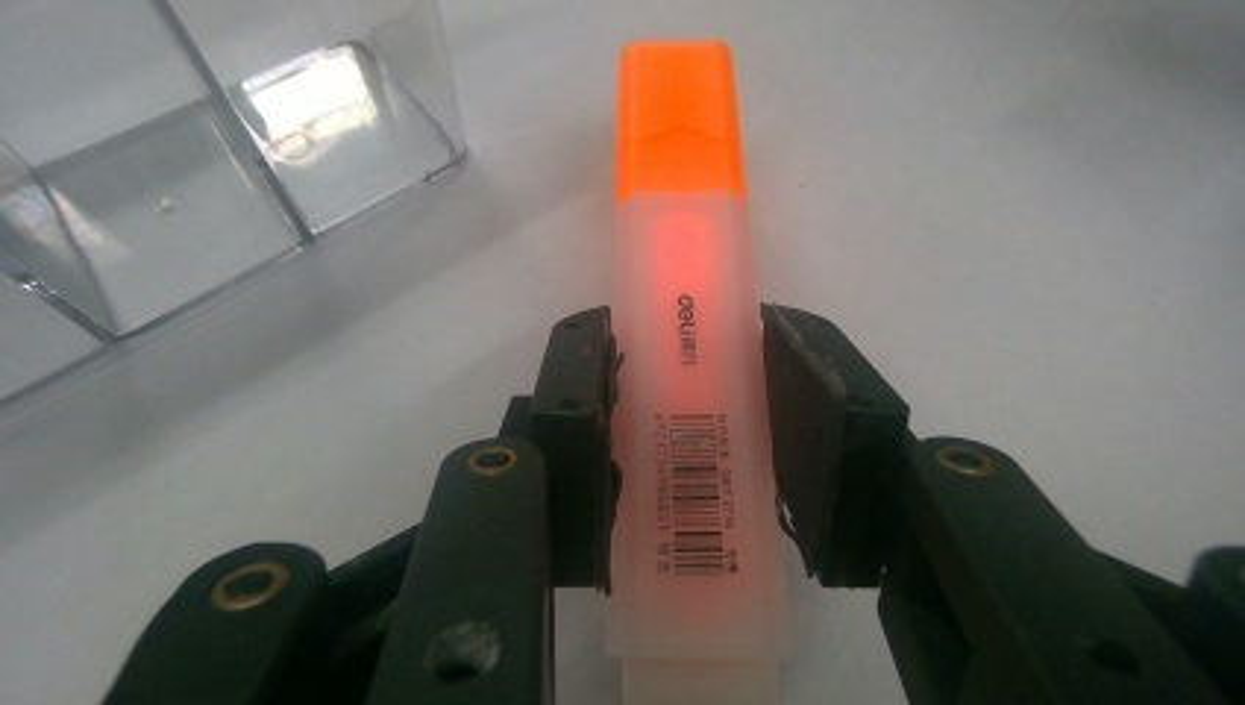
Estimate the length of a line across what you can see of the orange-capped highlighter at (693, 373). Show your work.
Physical size: about 2.0 cm
Endpoints: (621, 373), (761, 373)
Size in pixels = 761 - 621 = 140 px
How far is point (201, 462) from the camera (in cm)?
11.6
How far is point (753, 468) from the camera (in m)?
0.082
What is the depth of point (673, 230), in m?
0.094
